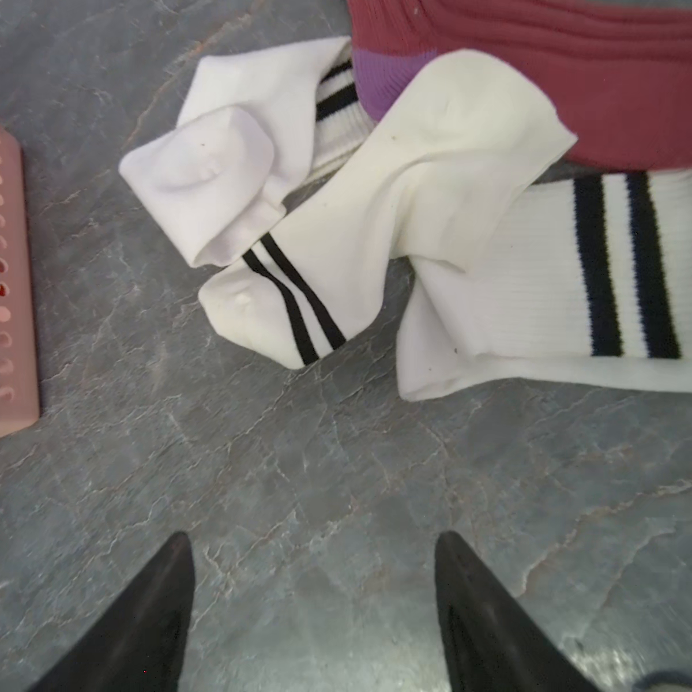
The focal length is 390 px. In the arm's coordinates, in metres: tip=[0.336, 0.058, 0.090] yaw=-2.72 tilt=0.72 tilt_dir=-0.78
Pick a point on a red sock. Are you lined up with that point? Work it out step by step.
Red sock: pixel (671, 87)
Where the gripper would land if lowered straight down: (368, 496)
Gap right in the image ≈ 0.128 m
Gap up in the image ≈ 0.155 m
Image right, in the arm's axes = (cos(yaw), sin(yaw)) = (cos(-2.72), sin(-2.72)) = (-0.912, -0.409)
Image up, in the arm's axes = (-sin(yaw), cos(yaw)) = (0.409, -0.912)
Move = gap right × image right + gap up × image up = 0.128 × (-0.912, -0.409) + 0.155 × (0.409, -0.912) = (-0.053, -0.194) m
New position = tip + move = (0.336, 0.058) + (-0.053, -0.194) = (0.283, -0.136) m
Distance to move = √((-0.053)² + (-0.194)²) = 0.201 m
Lined up (within 0.02 m)? 0.201 ≥ 0.02, so no
